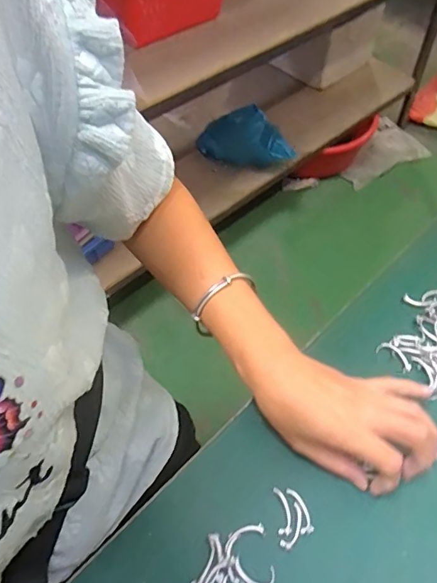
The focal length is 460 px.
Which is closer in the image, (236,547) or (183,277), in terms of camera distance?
(236,547)

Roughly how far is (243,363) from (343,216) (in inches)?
45.26

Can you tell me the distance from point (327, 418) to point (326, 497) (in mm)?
65

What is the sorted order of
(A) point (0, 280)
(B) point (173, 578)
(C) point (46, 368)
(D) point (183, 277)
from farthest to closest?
(D) point (183, 277)
(B) point (173, 578)
(C) point (46, 368)
(A) point (0, 280)

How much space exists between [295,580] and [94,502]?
0.583 feet

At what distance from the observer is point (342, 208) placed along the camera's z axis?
1.438 metres

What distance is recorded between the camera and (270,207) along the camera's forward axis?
1.479 metres

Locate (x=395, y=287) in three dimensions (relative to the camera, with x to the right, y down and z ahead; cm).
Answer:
(17.0, -0.4, 43.7)

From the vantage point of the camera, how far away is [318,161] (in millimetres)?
1546

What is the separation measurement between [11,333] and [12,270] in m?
0.028

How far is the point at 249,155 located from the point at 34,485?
1104 millimetres

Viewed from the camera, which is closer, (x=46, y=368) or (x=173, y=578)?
(x=46, y=368)

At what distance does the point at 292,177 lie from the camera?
5.064 feet

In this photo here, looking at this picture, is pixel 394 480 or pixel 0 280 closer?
pixel 0 280

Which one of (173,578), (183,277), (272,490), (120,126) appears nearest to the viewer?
(120,126)

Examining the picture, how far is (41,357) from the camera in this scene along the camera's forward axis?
21.6 cm

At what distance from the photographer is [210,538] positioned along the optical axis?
315mm

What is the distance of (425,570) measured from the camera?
0.310 metres

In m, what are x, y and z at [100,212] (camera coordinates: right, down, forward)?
(-0.083, -0.055, 0.323)

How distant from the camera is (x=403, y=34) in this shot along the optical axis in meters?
1.995

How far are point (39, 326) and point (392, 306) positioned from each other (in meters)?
0.324

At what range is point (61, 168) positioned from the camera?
10.44 inches

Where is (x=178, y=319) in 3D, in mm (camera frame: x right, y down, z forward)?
(-116, 81, 1351)
